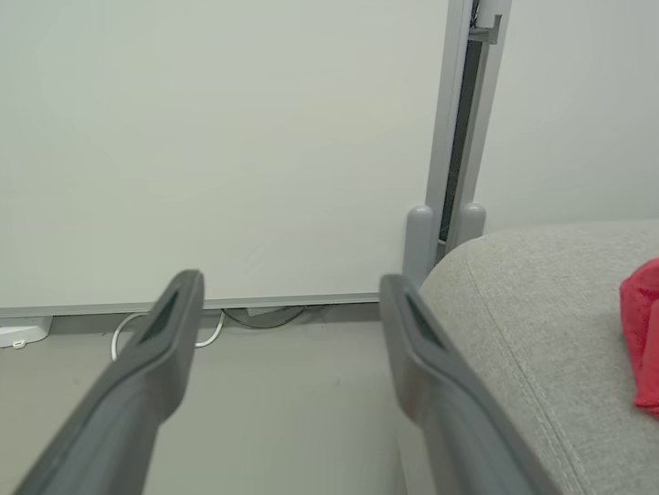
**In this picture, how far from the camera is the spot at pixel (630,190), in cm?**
Around 71.8cm.

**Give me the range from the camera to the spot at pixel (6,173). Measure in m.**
Around 0.616m.

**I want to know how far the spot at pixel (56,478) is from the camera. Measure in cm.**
Around 5.5cm.

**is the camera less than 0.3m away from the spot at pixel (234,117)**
No.

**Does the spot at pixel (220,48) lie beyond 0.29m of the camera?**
Yes.

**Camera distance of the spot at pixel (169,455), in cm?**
Around 58.6cm.

